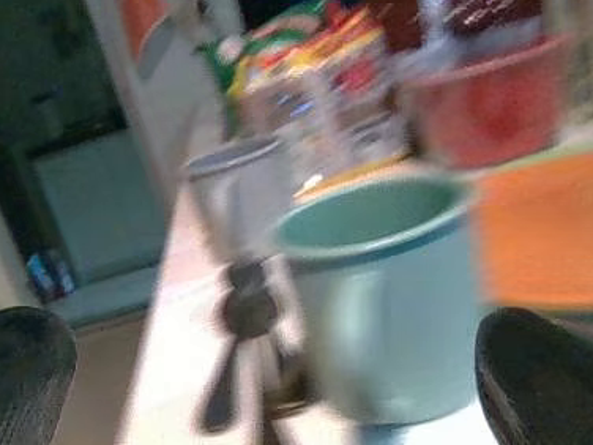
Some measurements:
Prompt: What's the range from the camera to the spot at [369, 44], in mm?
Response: Roughly 616 millimeters.

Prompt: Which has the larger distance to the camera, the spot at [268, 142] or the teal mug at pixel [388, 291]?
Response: The spot at [268, 142].

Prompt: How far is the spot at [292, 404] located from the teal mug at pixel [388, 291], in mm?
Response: Roughly 80 millimeters.

